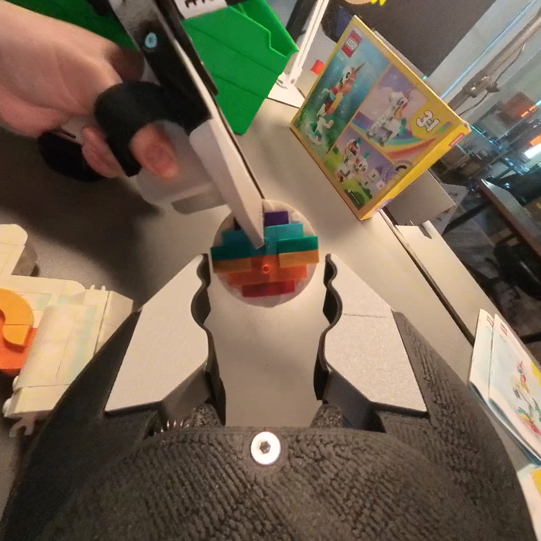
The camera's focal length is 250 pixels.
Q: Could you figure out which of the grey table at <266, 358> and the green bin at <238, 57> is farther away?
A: green bin
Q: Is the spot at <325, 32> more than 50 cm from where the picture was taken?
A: yep
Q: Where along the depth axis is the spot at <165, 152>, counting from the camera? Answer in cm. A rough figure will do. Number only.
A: 13
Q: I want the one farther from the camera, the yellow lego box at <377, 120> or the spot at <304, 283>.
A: yellow lego box at <377, 120>
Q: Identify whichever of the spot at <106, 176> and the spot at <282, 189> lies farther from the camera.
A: spot at <282, 189>
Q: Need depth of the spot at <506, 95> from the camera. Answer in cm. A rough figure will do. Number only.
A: 390
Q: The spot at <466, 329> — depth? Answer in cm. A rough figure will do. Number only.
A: 33
